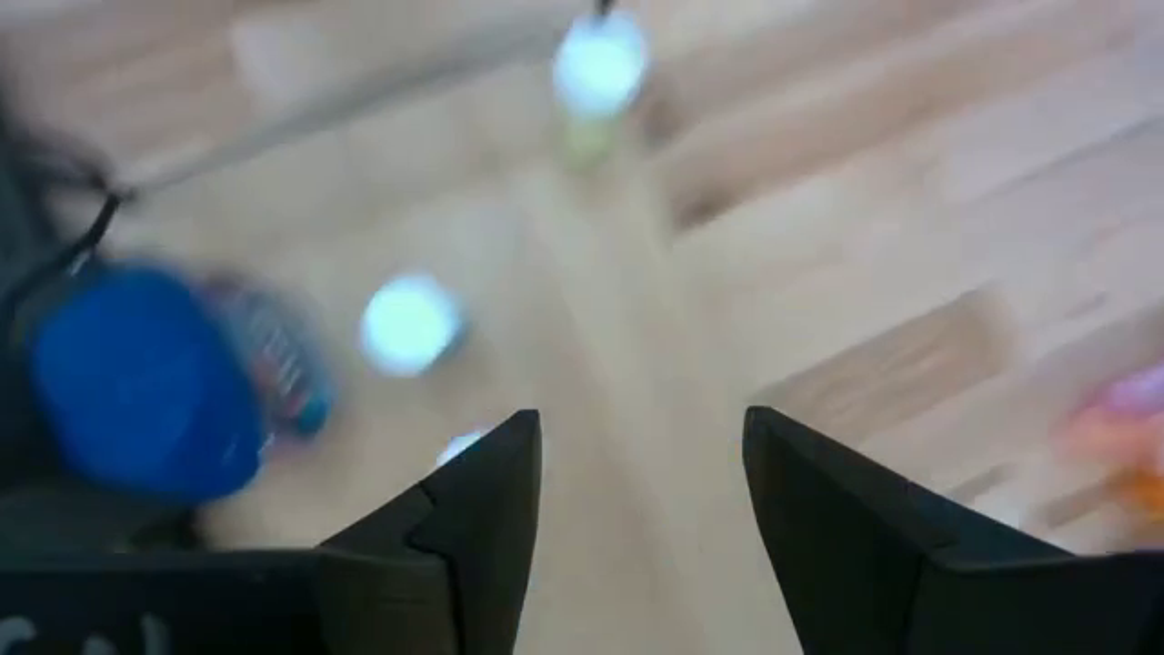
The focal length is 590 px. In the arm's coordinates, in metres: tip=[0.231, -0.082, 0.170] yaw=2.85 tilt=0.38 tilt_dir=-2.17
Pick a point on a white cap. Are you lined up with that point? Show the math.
White cap: pixel (410, 326)
Going straight down, the gripper lands at: (574, 382)
Error right in the picture ~ -0.056 m
Error up in the picture ~ 0.022 m
Picture right, in the arm's axes = (cos(yaw), sin(yaw)) = (cos(2.85), sin(2.85)) = (-0.958, 0.287)
Picture up, in the arm's axes = (-sin(yaw), cos(yaw)) = (-0.287, -0.958)
Move = error right * picture right + error up * picture up = -0.056 * (-0.958, 0.287) + 0.022 * (-0.287, -0.958) = (0.047, -0.037) m
Target = tip + move = (0.231, -0.082) + (0.047, -0.037) = (0.278, -0.119) m
Length of the move = sqrt(0.047**2 + (-0.037)**2) = 0.060 m
Lined up (within 0.02 m)? 0.060 >= 0.02, so no
